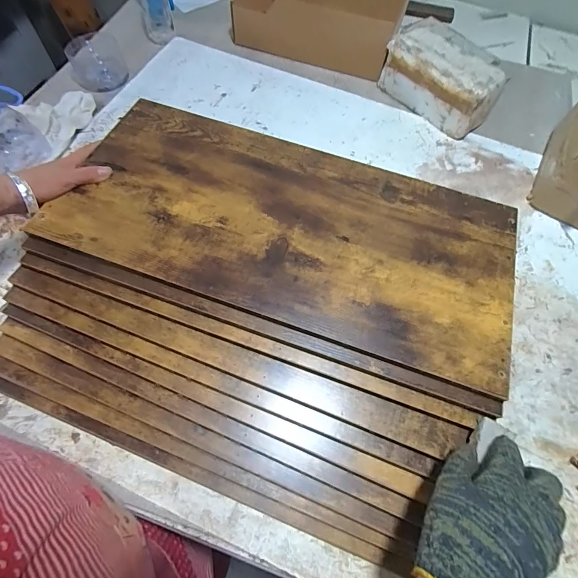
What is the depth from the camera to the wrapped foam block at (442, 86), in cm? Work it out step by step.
Edge pixels: (390, 41), (491, 109)
Real size across the line of sight ~ 25.1 cm
Size in the image = sqrt((491 - 390)**2 + (109 - 41)**2) = 122 px
Focal length ~ 350 px
Depth = focal length * real size / size in the image = 350 * 25.1 / 122 = 72.0 cm
